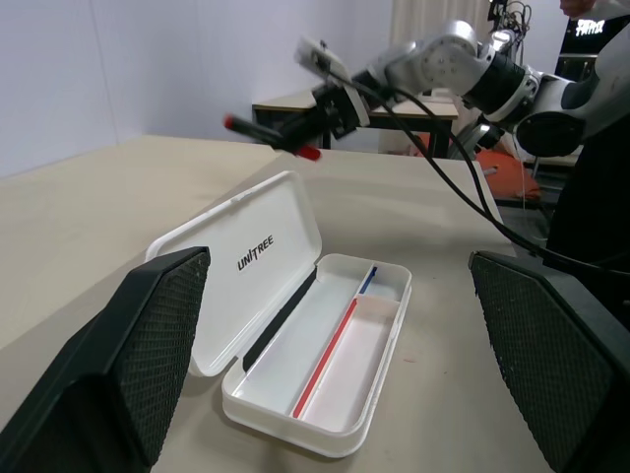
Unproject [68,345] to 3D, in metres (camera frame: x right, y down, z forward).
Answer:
(-0.040, 0.017, 0.061)

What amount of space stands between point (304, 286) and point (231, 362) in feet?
0.345

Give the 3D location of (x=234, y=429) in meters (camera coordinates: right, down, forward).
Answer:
(-0.045, 0.106, 0.211)

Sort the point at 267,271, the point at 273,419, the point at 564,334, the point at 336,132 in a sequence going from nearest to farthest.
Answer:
the point at 564,334 < the point at 273,419 < the point at 267,271 < the point at 336,132

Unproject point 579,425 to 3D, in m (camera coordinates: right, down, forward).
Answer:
(0.043, 0.031, 0.063)

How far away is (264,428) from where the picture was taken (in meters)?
0.211

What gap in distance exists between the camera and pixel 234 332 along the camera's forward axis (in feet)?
0.847

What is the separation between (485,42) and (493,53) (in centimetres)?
1.6

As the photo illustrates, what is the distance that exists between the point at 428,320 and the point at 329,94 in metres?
0.244

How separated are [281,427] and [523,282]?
0.558 ft

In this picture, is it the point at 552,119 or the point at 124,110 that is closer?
the point at 552,119

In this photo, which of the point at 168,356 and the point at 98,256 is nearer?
the point at 168,356

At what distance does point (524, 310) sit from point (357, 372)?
0.608ft

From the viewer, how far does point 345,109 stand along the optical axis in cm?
40.1

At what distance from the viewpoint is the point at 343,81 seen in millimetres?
384

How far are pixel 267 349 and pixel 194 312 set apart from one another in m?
0.184

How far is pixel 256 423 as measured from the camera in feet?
0.698

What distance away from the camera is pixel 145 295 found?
6.8cm

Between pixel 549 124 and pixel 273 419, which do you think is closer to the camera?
pixel 273 419

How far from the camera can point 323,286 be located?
1.135 feet

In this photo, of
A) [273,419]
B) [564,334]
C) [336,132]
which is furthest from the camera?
[336,132]

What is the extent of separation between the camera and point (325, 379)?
241 mm

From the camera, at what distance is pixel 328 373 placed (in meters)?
0.246
